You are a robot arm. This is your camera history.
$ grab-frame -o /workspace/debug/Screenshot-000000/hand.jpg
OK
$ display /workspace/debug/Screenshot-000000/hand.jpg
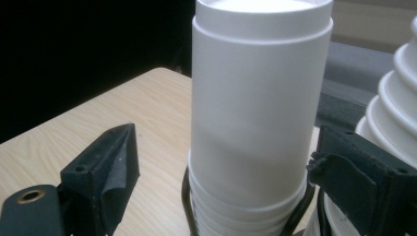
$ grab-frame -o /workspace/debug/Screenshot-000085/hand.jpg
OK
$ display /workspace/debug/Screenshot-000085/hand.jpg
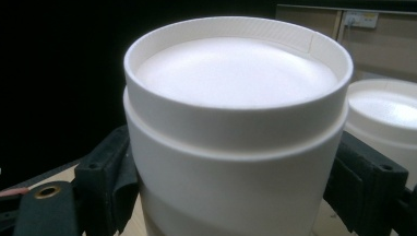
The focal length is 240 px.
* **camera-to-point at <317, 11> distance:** 102 cm
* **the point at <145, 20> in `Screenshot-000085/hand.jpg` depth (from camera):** 82 cm
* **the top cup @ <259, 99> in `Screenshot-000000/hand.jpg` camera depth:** 11 cm
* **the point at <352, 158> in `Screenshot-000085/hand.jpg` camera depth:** 8 cm
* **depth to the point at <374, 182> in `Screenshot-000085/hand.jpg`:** 7 cm
